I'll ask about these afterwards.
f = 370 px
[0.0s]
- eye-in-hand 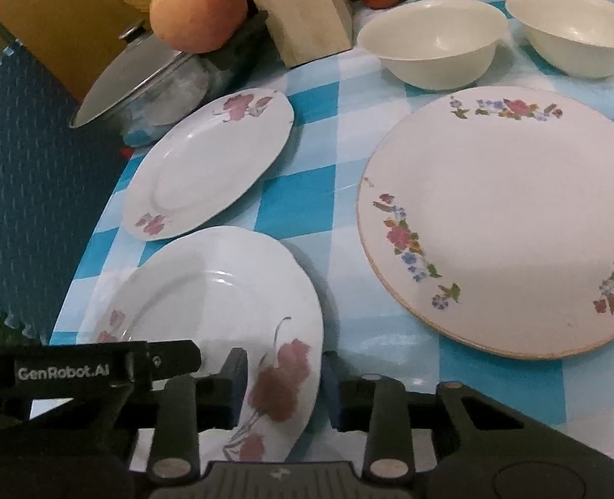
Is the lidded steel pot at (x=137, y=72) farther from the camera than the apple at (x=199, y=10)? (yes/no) yes
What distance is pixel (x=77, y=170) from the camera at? Around 684 millimeters.
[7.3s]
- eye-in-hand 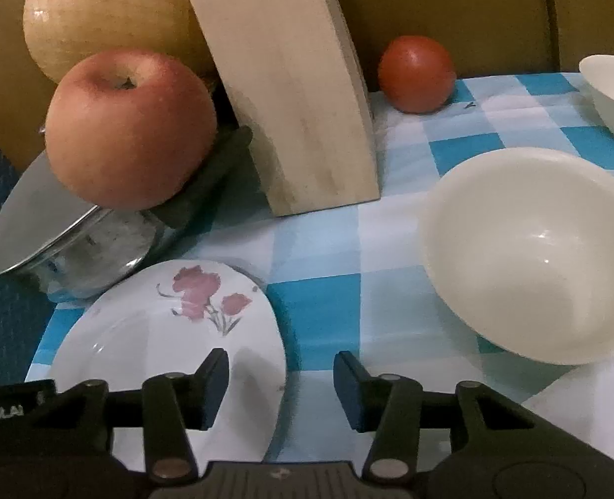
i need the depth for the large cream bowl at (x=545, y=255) Roughly 156 millimeters.
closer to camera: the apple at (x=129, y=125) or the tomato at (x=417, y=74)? The apple is nearer the lens.
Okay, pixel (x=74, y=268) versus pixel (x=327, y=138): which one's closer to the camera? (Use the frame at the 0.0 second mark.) That would be pixel (x=327, y=138).
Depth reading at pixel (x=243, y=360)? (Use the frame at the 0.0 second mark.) Looks like 127 millimeters.
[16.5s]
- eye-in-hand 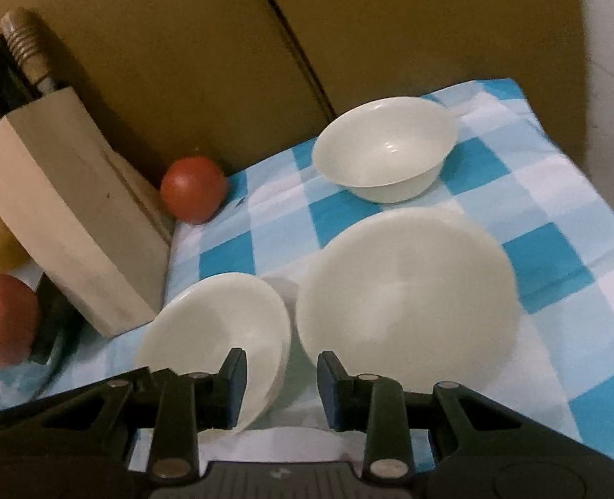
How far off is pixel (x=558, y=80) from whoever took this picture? About 354 millimeters from the camera.
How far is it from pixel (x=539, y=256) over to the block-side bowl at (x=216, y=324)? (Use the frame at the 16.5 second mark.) That's roughly 217 millimeters.
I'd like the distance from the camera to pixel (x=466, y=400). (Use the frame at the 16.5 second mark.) The camera is 79 millimeters from pixel (x=466, y=400).
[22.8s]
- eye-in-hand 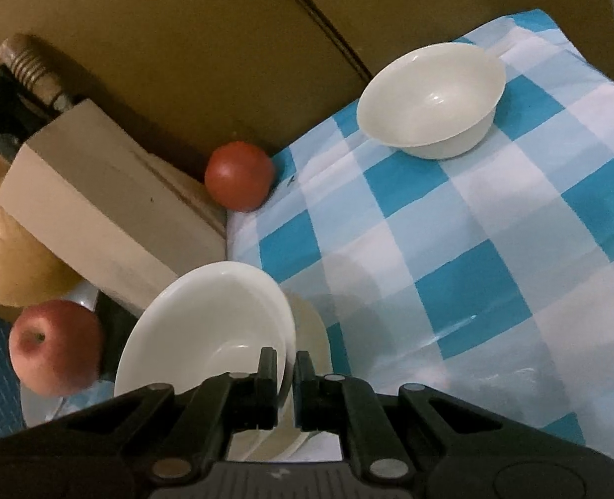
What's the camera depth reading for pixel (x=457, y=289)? About 200 millimeters.
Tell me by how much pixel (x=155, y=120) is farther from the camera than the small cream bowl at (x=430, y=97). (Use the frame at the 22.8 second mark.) Pixel (x=155, y=120) is farther by 64 millimeters.
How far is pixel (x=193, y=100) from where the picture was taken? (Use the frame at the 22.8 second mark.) The depth is 326 millimeters.
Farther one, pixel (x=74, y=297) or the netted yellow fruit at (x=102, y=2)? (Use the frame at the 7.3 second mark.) Pixel (x=74, y=297) is more distant.
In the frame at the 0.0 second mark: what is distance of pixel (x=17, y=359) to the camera 89 millimeters, roughly.
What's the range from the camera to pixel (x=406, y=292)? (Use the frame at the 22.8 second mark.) It's about 220 millimeters away.
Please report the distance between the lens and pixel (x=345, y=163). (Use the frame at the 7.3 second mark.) I'd say 215 millimeters.
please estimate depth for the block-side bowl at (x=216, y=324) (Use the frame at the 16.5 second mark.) Depth: 241 millimeters.
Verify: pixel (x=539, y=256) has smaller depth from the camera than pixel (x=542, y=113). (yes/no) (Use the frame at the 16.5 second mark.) yes
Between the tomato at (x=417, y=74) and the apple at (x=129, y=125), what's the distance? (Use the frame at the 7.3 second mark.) About 217 millimeters.
